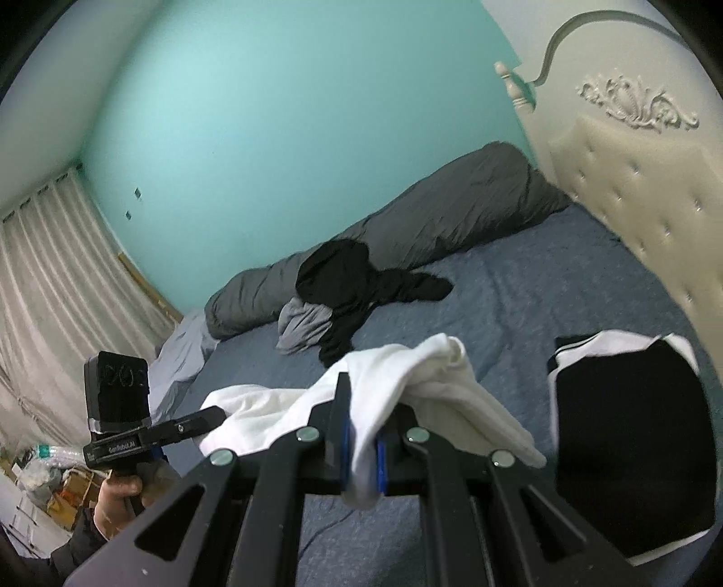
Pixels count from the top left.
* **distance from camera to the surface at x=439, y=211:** 87.8 cm
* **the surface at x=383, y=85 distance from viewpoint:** 78.9 cm
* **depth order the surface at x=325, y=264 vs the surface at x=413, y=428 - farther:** The surface at x=325, y=264
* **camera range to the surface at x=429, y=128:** 87.8 cm
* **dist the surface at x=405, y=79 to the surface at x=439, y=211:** 54.5 cm
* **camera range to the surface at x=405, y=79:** 76.0 cm
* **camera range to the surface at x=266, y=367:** 103.6 cm
